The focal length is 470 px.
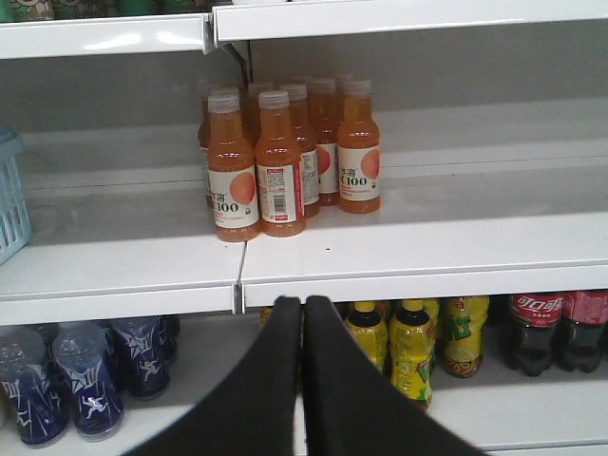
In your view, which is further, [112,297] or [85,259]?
[85,259]

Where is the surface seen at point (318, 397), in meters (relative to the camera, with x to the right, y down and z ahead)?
(0.003, 0.030, 0.078)

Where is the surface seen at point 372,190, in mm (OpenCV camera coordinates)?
(110, -35, 719)

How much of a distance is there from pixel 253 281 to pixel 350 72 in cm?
43.1

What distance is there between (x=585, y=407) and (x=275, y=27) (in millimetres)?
727

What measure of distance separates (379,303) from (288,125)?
0.951 ft

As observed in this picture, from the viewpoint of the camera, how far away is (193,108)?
82.7cm

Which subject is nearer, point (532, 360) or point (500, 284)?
point (500, 284)

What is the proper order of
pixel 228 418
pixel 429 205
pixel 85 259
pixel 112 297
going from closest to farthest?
1. pixel 228 418
2. pixel 112 297
3. pixel 85 259
4. pixel 429 205

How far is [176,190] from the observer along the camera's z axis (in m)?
0.870

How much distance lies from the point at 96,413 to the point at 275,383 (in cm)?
75.1

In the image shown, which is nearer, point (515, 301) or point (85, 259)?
point (85, 259)

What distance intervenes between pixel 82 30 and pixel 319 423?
0.465 meters

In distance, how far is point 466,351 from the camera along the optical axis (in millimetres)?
777

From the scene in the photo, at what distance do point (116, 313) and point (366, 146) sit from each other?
0.403 meters

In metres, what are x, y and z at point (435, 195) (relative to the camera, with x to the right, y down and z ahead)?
(0.222, -0.030, 0.778)

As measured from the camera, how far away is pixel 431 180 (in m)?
0.849

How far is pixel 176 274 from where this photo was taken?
58.8 centimetres

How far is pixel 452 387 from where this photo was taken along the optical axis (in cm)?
78.4

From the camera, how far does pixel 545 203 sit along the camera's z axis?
2.369ft

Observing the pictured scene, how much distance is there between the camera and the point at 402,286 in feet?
1.847

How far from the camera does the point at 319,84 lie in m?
0.708

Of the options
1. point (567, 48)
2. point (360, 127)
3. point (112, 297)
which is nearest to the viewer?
point (112, 297)
